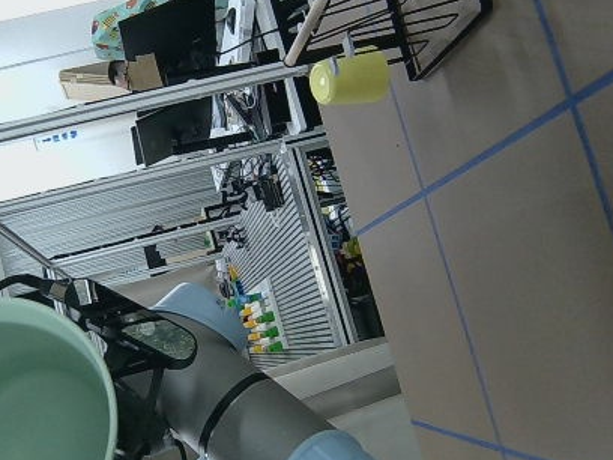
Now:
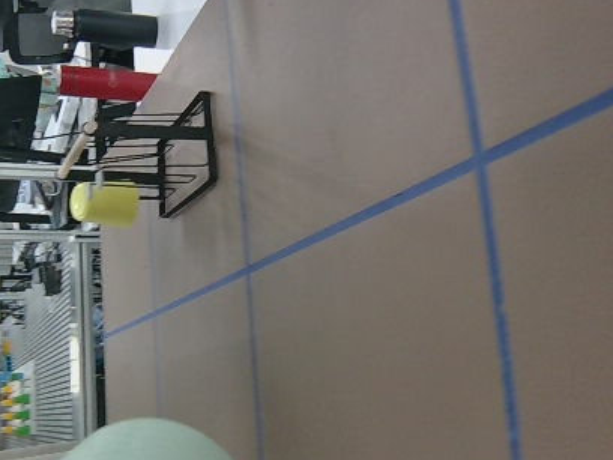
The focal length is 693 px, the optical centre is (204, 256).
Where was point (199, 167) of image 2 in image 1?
[460, 1]
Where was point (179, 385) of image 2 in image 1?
[479, 264]
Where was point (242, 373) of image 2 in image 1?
[585, 230]
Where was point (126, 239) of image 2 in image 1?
[363, 122]
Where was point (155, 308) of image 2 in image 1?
[423, 187]
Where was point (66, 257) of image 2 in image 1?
[282, 167]
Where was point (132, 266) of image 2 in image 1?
[379, 149]
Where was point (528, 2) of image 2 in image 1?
out of view
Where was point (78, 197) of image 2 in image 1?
[322, 77]
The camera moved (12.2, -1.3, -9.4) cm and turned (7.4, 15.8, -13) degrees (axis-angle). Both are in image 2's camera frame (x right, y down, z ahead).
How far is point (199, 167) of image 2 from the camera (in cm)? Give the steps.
Same point in image 1: (460, 1)
Lens distortion: small
Corrected for the turn = (460, 1) rotated by (-7.4, -15.8, 13) degrees = (290, 148)
Shift in x = 290 − 199 = 91 px
Pixels from centre = 290 − 204 = 86 px
Depth = (focal length × move right − pixels from centre × move ahead) ÷ shift = (693 × 12.2 − 86 × (-9.4)) ÷ 91 = (8454.6 − (-808.4)) ÷ 91 = 9263 ÷ 91 = 101.8 cm
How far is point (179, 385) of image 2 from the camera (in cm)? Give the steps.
Same point in image 1: (479, 264)
Lens distortion: small
Corrected for the turn = (479, 264) rotated by (-7.4, -15.8, 13) degrees = (260, 388)
Shift in x = 260 − 179 = 81 px
Pixels from centre = 260 − 204 = 56 px
Depth = (focal length × move right − pixels from centre × move ahead) ÷ shift = (693 × 12.2 − 56 × (-9.4)) ÷ 81 = (8454.6 − (-526.4)) ÷ 81 = 8981 ÷ 81 = 110.9 cm
